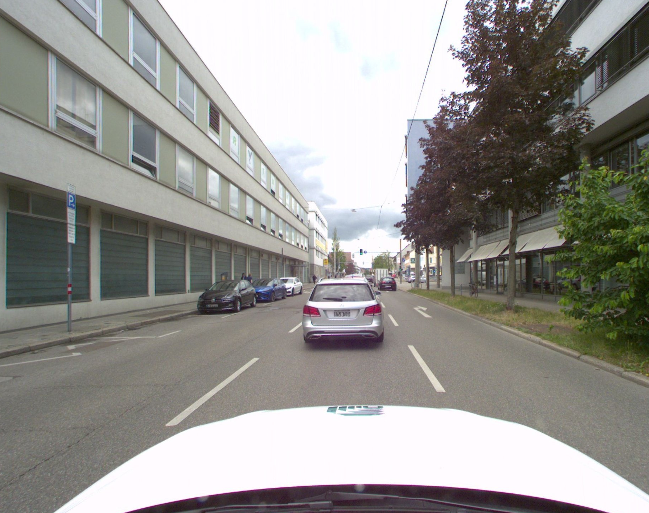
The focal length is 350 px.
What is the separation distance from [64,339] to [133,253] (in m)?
7.22

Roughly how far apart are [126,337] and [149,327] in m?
1.96

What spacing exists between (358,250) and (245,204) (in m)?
35.9

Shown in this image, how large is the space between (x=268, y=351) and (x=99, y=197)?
365 inches

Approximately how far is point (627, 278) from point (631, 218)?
1603mm

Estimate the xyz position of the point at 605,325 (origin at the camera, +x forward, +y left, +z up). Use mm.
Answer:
(6152, -5385, -1307)

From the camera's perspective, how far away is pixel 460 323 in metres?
11.0

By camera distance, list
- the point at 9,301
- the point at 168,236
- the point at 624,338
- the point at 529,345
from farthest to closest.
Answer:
the point at 168,236 → the point at 9,301 → the point at 529,345 → the point at 624,338

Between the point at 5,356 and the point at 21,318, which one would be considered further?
the point at 21,318

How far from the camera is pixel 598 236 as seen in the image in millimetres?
6047

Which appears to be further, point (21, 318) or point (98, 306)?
point (98, 306)

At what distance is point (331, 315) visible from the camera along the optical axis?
7.15 meters

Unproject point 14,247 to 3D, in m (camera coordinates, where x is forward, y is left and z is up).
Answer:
(10.55, 8.75, 0.21)

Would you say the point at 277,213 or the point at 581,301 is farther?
the point at 277,213

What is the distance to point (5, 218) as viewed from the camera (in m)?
10.3

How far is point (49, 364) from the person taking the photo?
6732mm

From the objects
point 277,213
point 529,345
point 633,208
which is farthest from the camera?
point 277,213

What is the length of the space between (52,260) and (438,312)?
1388cm

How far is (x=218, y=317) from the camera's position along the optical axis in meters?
13.8

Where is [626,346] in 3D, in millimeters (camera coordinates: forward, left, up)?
(5743, -5440, -1605)

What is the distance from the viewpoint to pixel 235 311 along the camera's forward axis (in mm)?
15449

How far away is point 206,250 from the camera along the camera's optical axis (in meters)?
22.5

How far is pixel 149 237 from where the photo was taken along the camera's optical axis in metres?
16.7
